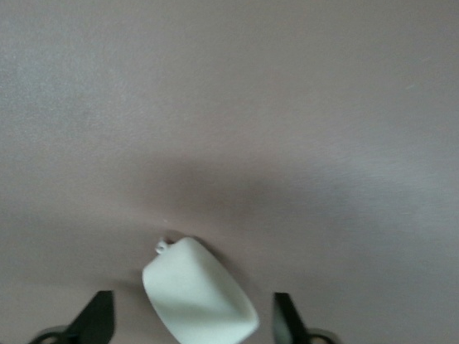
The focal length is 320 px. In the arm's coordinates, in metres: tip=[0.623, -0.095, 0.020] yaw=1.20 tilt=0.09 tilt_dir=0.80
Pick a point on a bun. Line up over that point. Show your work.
Bun: at (200, 299)
Spot straight below the gripper: (192, 315)
Gap right in the image ≈ 0.004 m
Gap up in the image ≈ 0.011 m
Image right, in the arm's axes = (cos(yaw), sin(yaw)) = (cos(1.20), sin(1.20)) = (0.362, 0.932)
Image up, in the arm's axes = (-sin(yaw), cos(yaw)) = (-0.932, 0.362)
Move = gap right * image right + gap up * image up = 0.004 * (0.362, 0.932) + 0.011 * (-0.932, 0.362) = (-0.009, 0.008) m
New position = tip + move = (0.623, -0.095) + (-0.009, 0.008) = (0.614, -0.087) m
Length of the move = sqrt((-0.009)^2 + 0.008^2) = 0.012 m
Lined up to begin with (within 0.02 m)? 0.012 < 0.02, so yes
